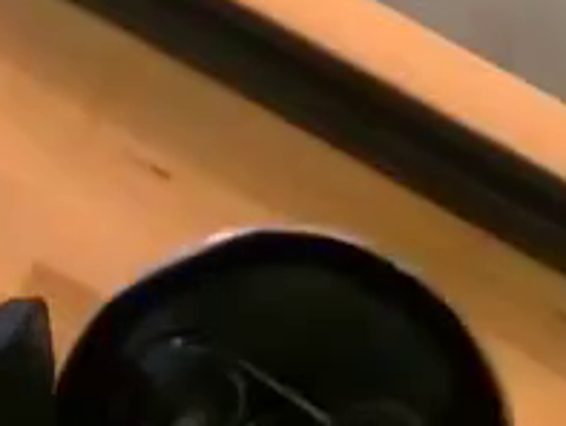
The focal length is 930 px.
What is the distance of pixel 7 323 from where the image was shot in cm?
9.6

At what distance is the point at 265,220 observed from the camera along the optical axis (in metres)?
0.268

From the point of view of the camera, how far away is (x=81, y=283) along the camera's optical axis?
0.868ft

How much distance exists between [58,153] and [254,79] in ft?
0.199

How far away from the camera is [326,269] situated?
113 millimetres

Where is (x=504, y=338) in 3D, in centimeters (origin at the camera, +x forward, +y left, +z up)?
(26.7, -6.2, -3.5)

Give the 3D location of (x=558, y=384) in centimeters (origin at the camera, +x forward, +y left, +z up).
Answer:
(26.6, -7.7, -4.8)

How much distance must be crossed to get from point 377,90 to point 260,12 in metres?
0.040

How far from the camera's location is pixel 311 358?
4.41 inches

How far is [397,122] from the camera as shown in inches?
10.49

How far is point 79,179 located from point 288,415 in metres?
0.173

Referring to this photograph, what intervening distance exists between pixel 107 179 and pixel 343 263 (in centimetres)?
16.7

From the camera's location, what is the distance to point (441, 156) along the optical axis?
0.267 m

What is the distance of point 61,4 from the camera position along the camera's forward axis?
0.898 ft

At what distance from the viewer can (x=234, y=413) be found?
0.355 feet

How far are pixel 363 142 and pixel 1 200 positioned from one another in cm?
10.6

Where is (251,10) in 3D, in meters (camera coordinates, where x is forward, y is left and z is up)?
(0.263, 0.009, 0.058)
